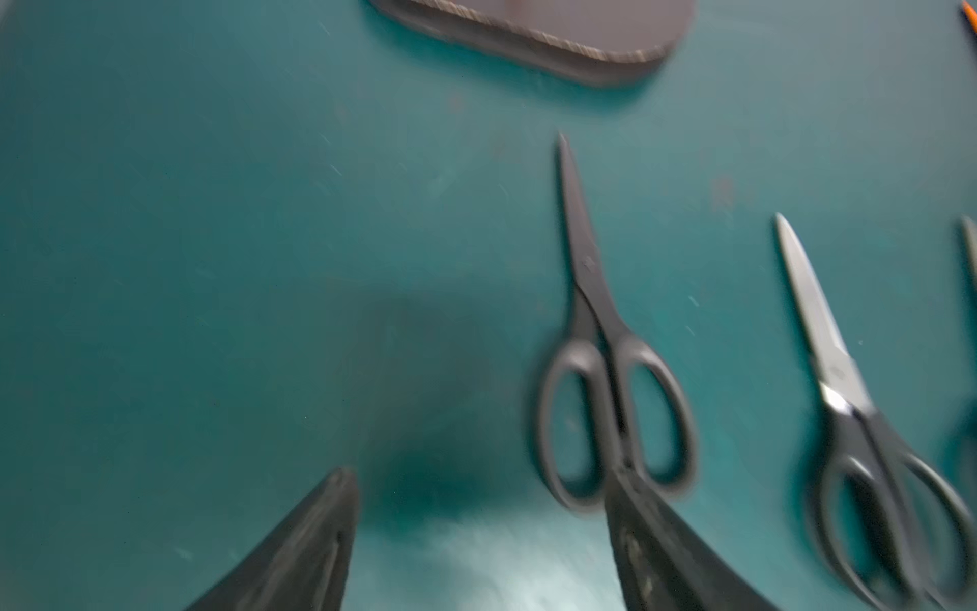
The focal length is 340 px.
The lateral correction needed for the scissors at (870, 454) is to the right.
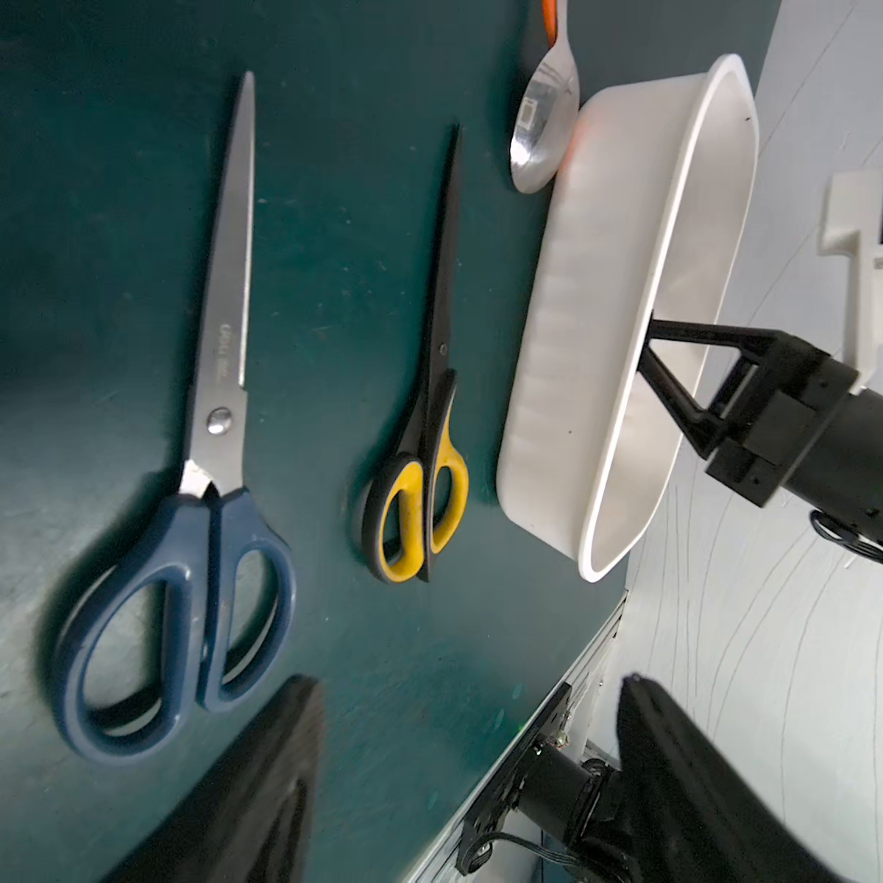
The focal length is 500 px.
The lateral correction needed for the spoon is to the right.
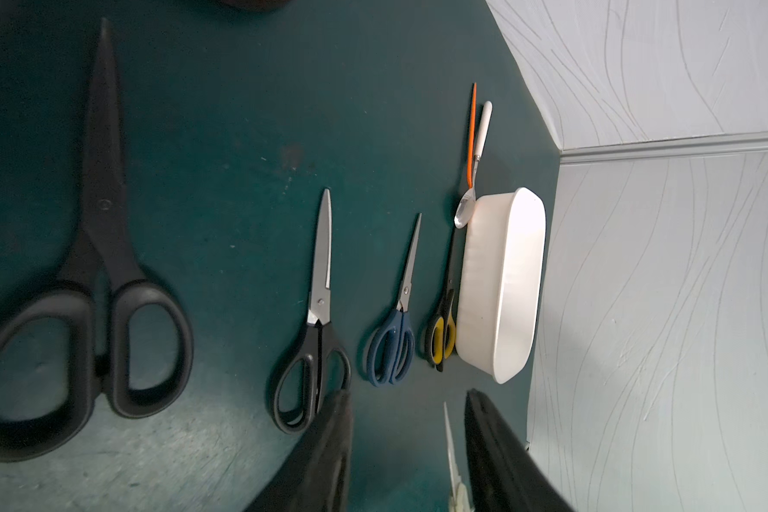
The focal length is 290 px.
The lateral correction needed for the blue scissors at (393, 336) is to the left.
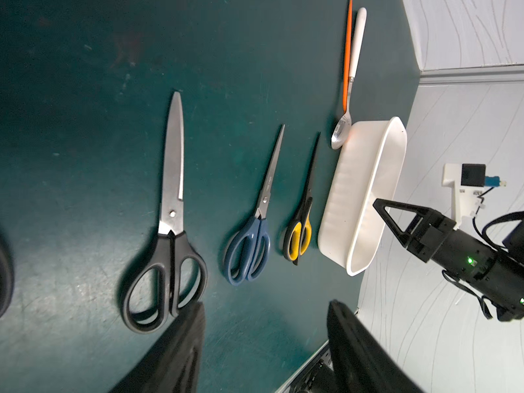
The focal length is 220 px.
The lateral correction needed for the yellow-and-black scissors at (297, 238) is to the right.
